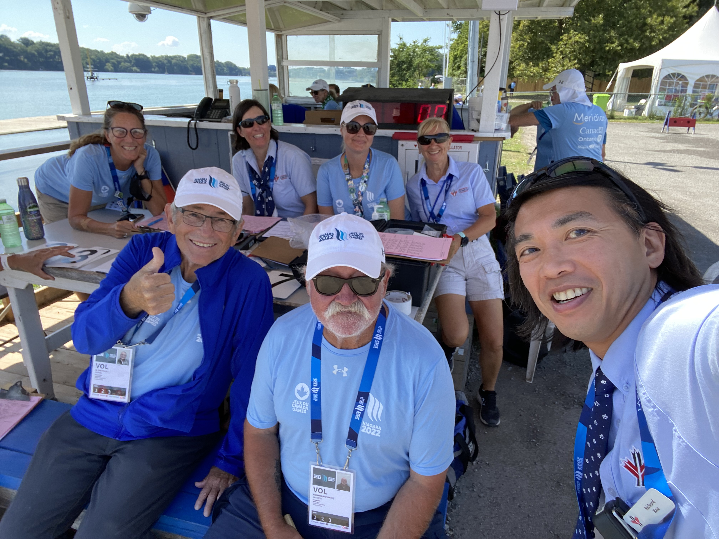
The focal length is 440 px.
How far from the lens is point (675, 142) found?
589 inches

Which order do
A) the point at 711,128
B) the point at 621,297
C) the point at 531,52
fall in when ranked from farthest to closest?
1. the point at 531,52
2. the point at 711,128
3. the point at 621,297

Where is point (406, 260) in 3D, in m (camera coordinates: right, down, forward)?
(0.23, -0.04, 2.20)

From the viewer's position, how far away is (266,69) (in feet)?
15.4

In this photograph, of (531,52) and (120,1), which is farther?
(531,52)

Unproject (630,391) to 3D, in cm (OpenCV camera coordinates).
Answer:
(58, 26, 95)

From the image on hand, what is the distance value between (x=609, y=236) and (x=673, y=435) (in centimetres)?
49

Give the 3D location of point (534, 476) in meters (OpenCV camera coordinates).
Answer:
(1.00, 1.18, 2.52)

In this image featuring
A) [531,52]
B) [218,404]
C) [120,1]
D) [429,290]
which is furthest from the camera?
[531,52]

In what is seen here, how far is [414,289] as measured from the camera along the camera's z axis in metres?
2.22

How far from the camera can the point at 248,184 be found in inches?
143

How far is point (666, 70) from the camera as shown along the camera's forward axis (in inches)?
867

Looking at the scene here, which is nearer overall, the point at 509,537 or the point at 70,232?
the point at 509,537

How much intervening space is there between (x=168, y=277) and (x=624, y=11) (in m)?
36.7

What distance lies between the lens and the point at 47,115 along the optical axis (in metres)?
6.12

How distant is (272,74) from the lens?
12250 millimetres

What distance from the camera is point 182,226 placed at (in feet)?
6.05

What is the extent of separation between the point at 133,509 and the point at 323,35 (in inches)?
431

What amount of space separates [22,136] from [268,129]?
5100 millimetres

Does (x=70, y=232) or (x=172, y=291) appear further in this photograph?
(x=70, y=232)

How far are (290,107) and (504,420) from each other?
587 centimetres

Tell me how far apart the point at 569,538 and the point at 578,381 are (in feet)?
4.87

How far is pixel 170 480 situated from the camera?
1.71 m
